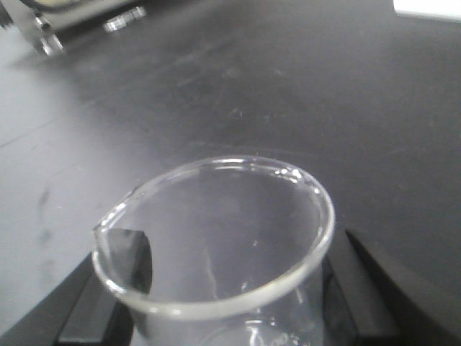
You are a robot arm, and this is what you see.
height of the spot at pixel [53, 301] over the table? 8.9 cm.
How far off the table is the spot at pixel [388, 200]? 0.0 cm.
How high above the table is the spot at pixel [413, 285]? 7.7 cm.
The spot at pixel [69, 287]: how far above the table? 8.7 cm.
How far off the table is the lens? 15.1 cm.
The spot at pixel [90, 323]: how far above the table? 8.9 cm.
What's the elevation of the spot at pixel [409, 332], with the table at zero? 7.8 cm.
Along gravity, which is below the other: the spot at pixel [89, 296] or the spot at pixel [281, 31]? The spot at pixel [281, 31].
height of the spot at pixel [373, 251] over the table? 7.2 cm.
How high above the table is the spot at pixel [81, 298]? 8.8 cm.
